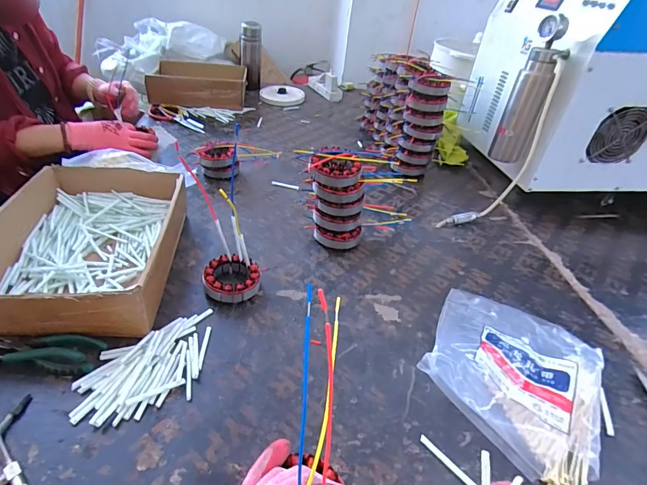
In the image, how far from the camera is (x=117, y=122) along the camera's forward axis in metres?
0.806

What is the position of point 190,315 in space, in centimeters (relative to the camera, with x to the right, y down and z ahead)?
(-19.0, 10.4, 51.4)

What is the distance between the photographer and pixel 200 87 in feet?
3.593

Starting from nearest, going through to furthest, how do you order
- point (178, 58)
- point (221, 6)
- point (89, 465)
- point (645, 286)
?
point (89, 465), point (645, 286), point (178, 58), point (221, 6)

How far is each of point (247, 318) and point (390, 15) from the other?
50.32 inches

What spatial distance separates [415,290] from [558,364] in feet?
0.677

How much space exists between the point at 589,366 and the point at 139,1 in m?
1.993

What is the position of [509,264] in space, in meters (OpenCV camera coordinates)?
(0.328, 0.039, 0.709)

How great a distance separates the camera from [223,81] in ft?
3.573

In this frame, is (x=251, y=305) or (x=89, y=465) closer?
(x=89, y=465)

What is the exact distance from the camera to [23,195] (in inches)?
21.35

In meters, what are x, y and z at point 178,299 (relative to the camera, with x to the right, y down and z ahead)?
(-0.218, 0.084, 0.540)

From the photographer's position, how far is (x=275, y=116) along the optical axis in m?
1.182

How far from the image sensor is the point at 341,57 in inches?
59.08

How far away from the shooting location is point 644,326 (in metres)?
0.622

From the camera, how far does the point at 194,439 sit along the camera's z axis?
393mm

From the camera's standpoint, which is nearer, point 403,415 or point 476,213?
point 403,415

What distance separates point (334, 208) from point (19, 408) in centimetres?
50.7

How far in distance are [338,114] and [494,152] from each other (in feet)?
1.891

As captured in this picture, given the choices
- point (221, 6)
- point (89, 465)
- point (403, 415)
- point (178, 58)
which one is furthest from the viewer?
point (221, 6)

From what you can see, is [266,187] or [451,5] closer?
[266,187]

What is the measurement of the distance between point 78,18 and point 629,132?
195.5 cm

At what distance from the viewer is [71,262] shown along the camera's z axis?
0.536m
